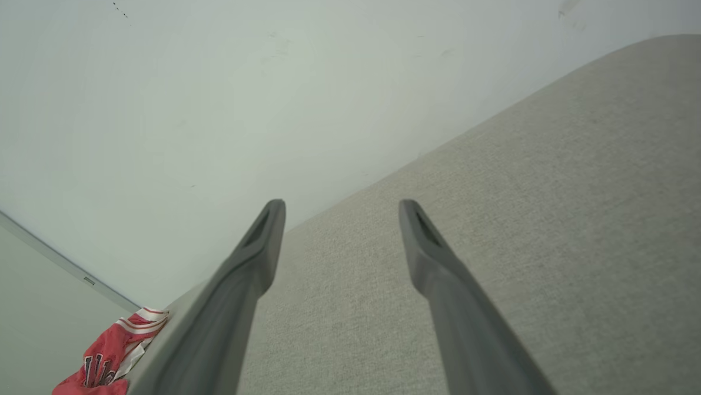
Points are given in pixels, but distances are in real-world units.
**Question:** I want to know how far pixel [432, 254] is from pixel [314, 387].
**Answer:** 22.6cm

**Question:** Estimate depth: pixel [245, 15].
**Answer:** 51.4cm

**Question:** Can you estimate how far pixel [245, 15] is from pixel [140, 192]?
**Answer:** 54.8cm

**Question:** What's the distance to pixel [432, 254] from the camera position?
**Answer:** 8.2cm

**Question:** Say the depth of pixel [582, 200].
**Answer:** 22.7cm

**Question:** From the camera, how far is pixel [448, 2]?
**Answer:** 49.0cm

